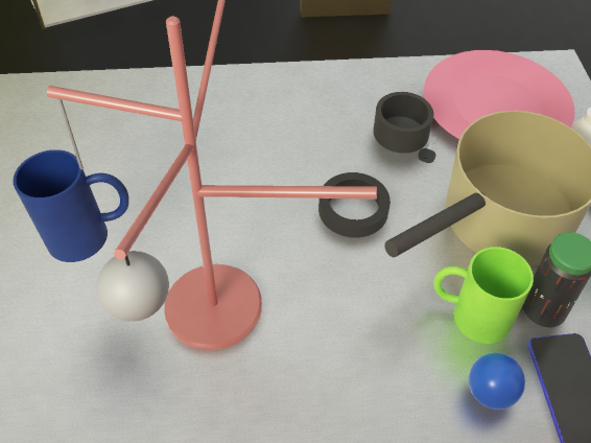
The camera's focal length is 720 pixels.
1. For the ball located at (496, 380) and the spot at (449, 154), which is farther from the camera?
the spot at (449, 154)
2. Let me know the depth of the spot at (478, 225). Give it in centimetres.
97.8cm
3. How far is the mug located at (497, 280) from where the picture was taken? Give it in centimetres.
94.6cm
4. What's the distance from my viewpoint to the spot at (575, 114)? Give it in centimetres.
119.9cm
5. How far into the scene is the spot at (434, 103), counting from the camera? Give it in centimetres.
119.1cm
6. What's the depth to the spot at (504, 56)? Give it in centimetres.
126.8cm
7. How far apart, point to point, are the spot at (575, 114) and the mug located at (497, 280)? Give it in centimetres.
42.0cm
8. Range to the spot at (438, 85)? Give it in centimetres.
122.1cm
